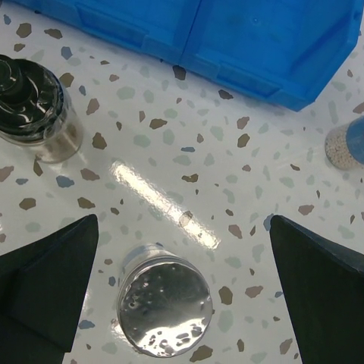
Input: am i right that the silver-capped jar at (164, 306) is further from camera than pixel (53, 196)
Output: no
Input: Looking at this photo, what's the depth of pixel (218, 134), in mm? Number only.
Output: 359
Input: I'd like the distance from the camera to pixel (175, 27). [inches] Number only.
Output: 14.3
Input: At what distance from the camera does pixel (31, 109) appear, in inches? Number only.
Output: 8.3
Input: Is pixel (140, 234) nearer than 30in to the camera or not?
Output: yes
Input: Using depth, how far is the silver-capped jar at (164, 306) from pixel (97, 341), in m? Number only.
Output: 0.174
